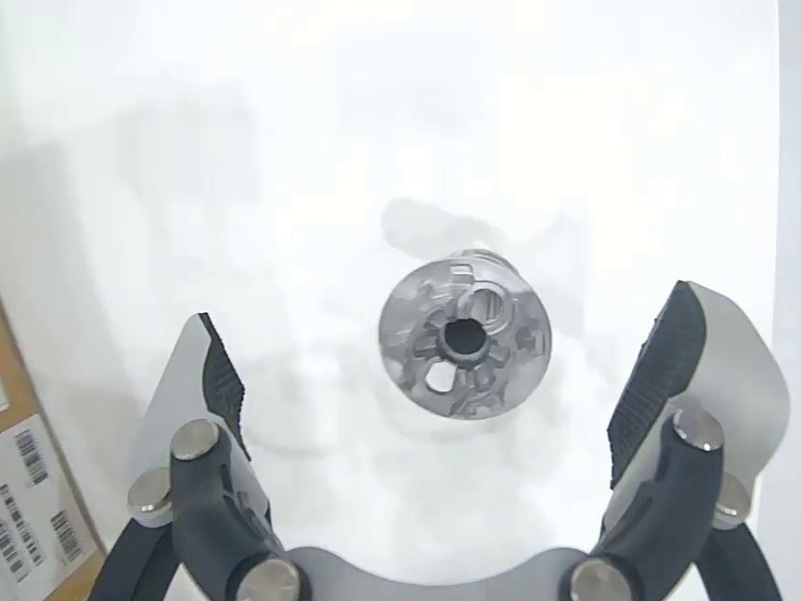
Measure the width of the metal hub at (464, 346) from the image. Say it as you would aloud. two inches
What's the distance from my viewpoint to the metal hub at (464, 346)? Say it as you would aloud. six inches
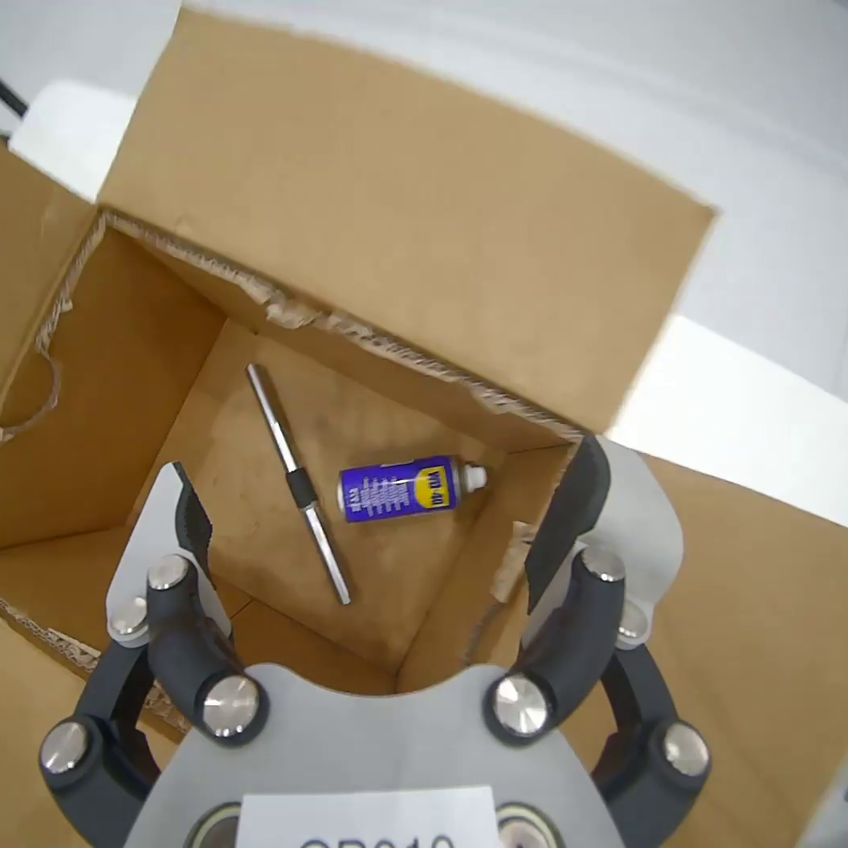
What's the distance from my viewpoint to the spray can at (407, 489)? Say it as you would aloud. twelve inches
